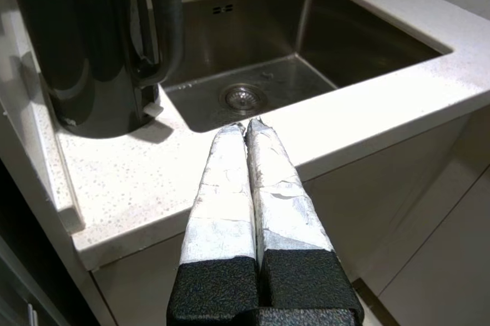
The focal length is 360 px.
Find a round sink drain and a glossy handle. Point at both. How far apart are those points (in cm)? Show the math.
Round sink drain: at (242, 98), depth ≈ 87.8 cm
Glossy handle: at (165, 6), depth ≈ 32.6 cm
Gap across the image ≈ 11.5 cm
Depth gap = 87.8 - 32.6 = 55.2 cm
Distance = √(gap across the image² + depth gap²) = √(11.5² + 55.2²) = 56.4 cm
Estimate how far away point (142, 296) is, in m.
0.51
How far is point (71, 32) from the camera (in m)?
0.36
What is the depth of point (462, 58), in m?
0.61
